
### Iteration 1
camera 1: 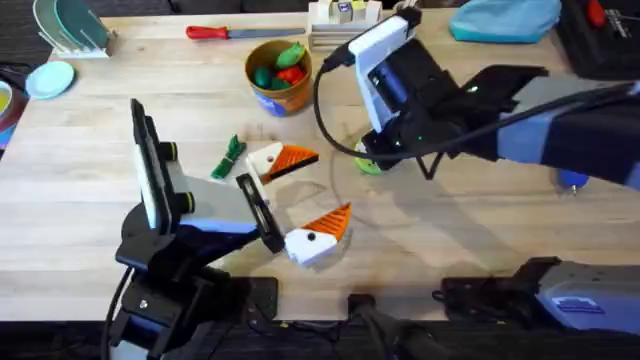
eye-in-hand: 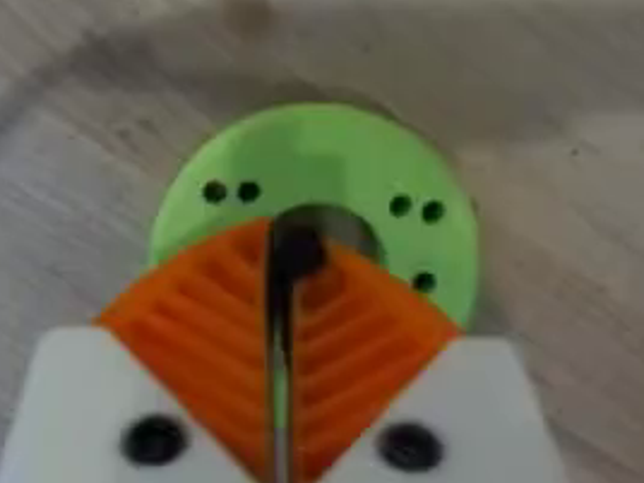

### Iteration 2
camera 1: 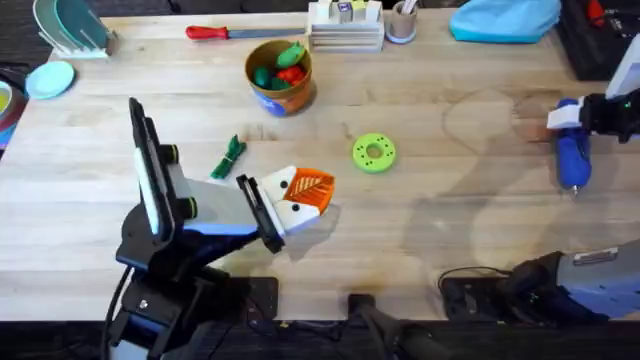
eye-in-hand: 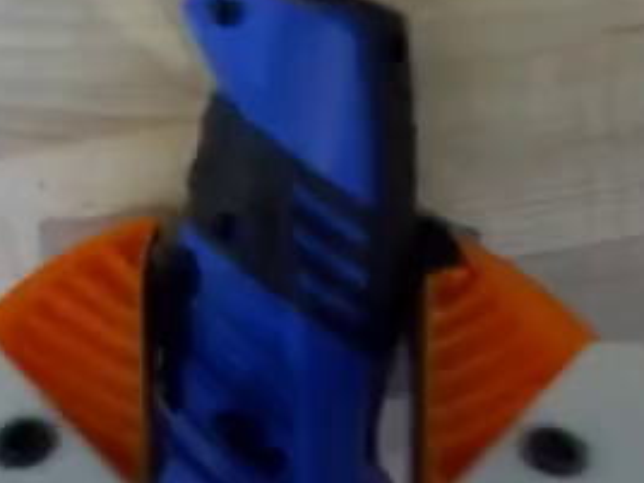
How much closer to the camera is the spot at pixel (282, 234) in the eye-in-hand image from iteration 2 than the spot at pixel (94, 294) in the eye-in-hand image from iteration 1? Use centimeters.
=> 6.6 cm.
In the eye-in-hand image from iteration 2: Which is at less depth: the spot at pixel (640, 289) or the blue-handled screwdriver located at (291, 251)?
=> The blue-handled screwdriver located at (291, 251).
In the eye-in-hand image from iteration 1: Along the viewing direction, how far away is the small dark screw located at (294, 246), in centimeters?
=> Around 18.5 cm.
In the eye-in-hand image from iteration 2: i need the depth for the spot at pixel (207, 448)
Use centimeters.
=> Around 18.7 cm.
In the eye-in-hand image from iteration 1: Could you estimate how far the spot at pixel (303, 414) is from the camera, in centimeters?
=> Around 15.4 cm.
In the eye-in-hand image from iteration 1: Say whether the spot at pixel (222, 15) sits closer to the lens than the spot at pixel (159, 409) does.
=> No.
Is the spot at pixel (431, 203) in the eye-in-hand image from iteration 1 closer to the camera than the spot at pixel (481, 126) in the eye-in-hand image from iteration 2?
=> No.
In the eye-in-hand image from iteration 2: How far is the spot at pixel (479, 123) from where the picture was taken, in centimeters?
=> Around 20.2 cm.
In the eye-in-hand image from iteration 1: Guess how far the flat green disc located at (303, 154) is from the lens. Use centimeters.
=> Around 22.7 cm.
